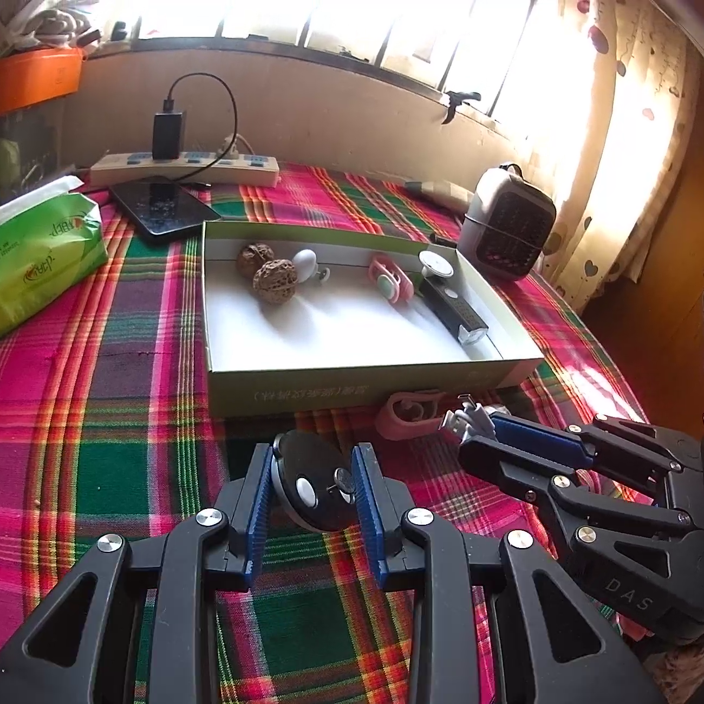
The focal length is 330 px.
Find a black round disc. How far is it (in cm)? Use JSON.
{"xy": [302, 455], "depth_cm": 10.9}
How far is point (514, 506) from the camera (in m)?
0.163
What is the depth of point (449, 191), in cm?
47.7
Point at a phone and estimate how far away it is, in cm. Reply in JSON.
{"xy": [164, 211], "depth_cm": 26.9}
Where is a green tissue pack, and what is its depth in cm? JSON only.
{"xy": [40, 243], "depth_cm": 15.9}
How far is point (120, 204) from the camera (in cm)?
27.2
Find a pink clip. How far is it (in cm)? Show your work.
Pixel: (383, 272)
Endpoints: (372, 258), (407, 299)
Span in pixels = sqrt((407 - 372)**2 + (299 - 258)**2) = 54 px
True span ~ 4.5 cm
Distance from the camera = focal length * true span / span in pixels = 330 * 4.5 / 54 = 27.5 cm
